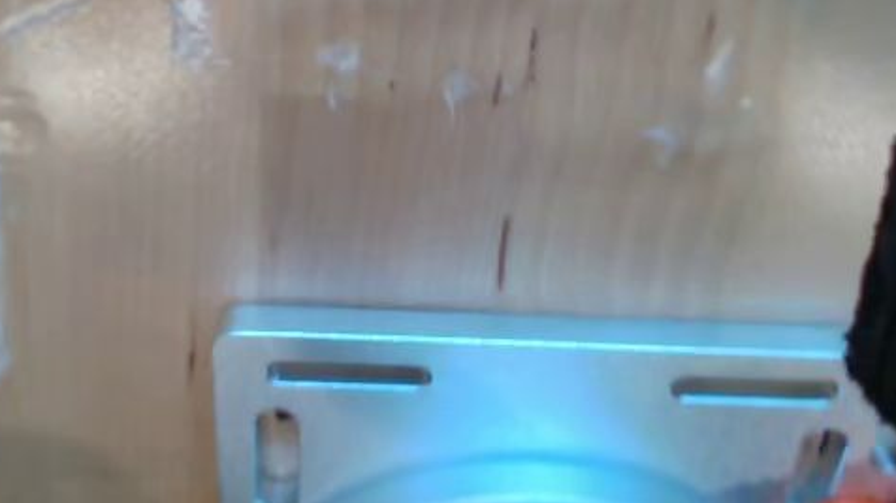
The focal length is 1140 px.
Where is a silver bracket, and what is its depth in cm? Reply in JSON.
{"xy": [522, 409], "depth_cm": 21.5}
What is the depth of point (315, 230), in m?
0.202
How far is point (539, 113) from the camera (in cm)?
18.9
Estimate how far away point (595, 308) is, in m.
0.210
